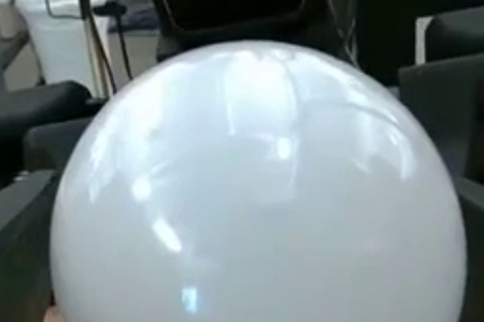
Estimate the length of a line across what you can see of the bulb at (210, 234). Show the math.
Physical size ≈ 5.7 cm
Edges: (50, 234), (463, 234)
Size in the image = 463 − 50 = 413 px
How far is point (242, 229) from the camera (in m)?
0.074
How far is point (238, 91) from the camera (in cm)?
8.1
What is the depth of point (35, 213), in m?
0.091
